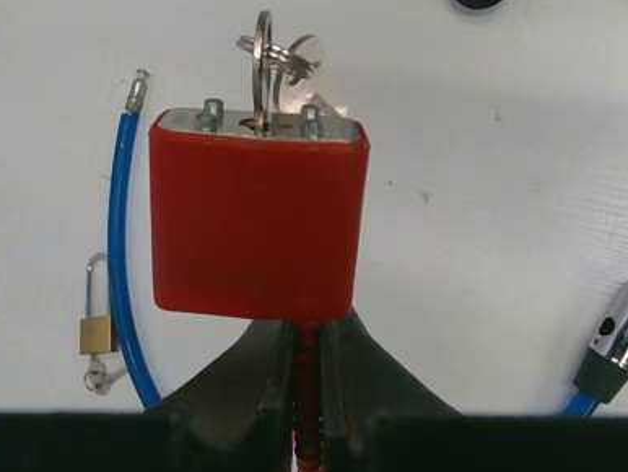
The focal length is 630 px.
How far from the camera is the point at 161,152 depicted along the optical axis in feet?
0.299

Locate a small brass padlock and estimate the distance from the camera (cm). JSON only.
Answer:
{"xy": [95, 334], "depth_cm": 45.3}

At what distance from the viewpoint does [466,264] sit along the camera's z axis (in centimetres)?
36.2

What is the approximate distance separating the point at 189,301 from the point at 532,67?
0.312 meters

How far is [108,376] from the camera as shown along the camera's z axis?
0.456m

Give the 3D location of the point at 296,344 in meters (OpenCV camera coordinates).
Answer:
(-0.003, 0.019, 0.113)

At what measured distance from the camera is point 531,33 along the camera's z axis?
0.358m

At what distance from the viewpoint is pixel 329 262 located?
0.325 feet

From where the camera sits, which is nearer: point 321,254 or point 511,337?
point 321,254

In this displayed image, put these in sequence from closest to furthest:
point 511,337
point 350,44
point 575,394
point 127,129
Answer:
point 575,394
point 511,337
point 350,44
point 127,129

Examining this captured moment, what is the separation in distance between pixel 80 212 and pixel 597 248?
365mm

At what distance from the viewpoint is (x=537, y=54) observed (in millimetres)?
356

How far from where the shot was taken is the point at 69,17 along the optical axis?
1.683 feet

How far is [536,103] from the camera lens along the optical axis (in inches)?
13.92

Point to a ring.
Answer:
[282, 74]

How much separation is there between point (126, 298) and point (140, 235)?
4.7 centimetres

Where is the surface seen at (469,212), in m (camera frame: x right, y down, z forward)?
(0.090, -0.014, 0.364)

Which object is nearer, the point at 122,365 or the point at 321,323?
the point at 321,323

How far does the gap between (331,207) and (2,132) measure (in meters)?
0.517

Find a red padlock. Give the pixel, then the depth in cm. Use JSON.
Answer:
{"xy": [262, 222], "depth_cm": 9.5}
